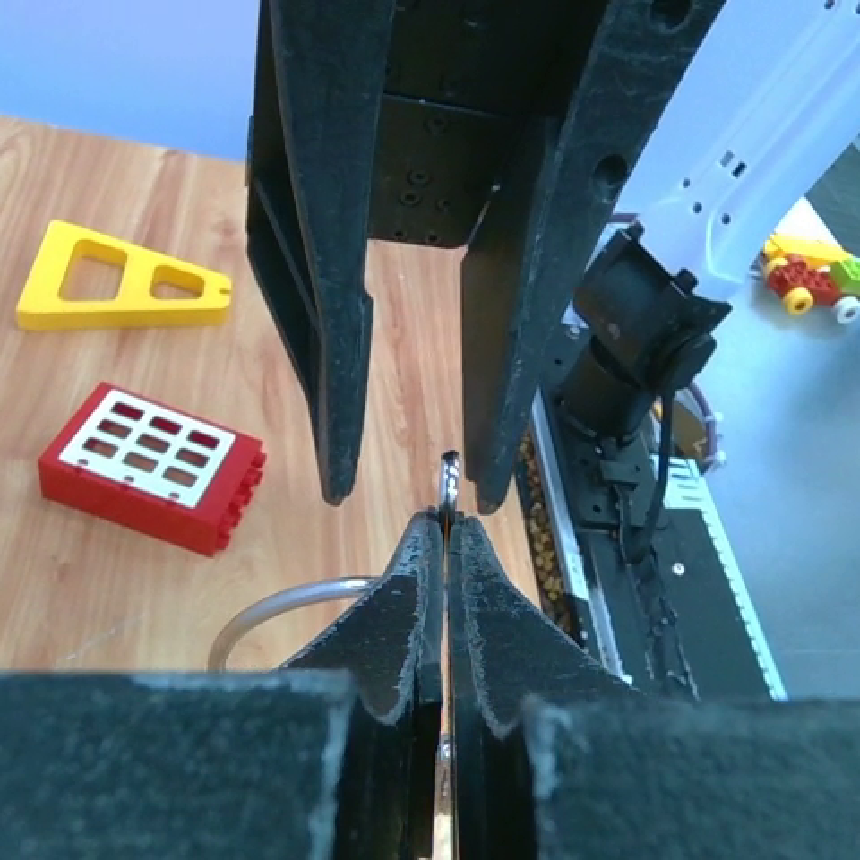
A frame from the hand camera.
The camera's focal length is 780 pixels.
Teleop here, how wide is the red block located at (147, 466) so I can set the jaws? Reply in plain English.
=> A gripper closing on the red block located at (147, 466) needs an opening of about 68 mm.
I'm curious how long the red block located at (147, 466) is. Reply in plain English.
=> In real life, the red block located at (147, 466) is about 101 mm long.
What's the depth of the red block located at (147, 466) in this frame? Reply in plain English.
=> In this image, the depth of the red block located at (147, 466) is roughly 402 mm.
